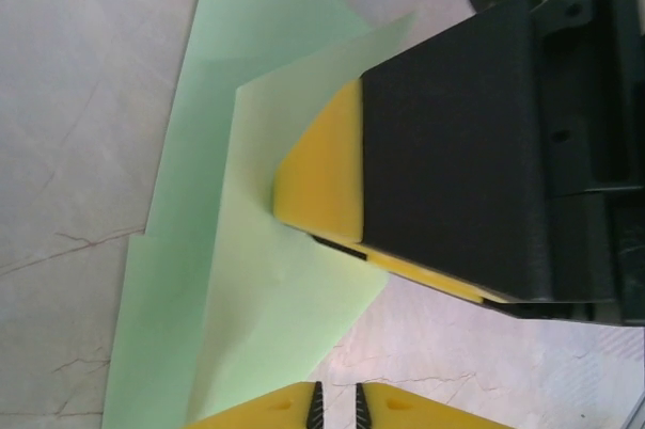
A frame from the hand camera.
Seen from the camera, the pale green paper sheet at <288, 294> lies at a depth of 6 inches.
